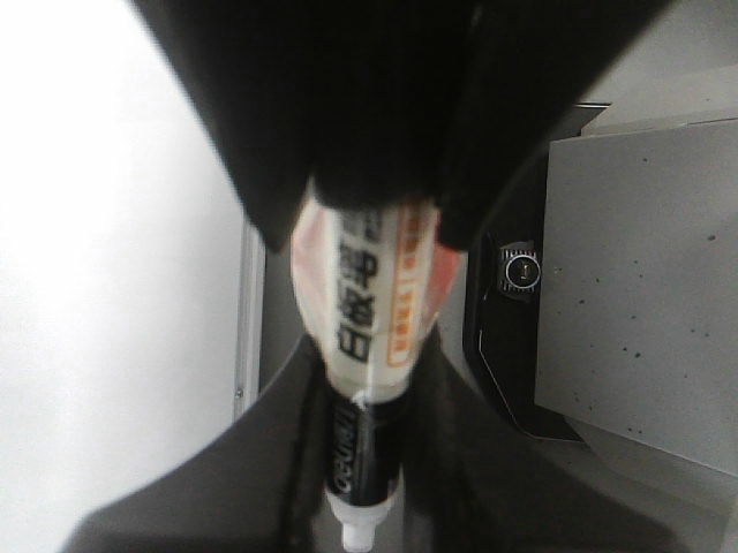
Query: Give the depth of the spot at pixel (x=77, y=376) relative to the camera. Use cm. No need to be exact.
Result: 28
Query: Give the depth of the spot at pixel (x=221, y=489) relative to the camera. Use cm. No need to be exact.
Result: 6
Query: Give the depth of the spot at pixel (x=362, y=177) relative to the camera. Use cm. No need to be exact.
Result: 7
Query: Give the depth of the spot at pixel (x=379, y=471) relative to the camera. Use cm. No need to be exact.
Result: 11
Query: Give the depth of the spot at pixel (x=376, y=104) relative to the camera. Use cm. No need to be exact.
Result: 6
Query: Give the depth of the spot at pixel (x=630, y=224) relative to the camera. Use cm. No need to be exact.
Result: 62
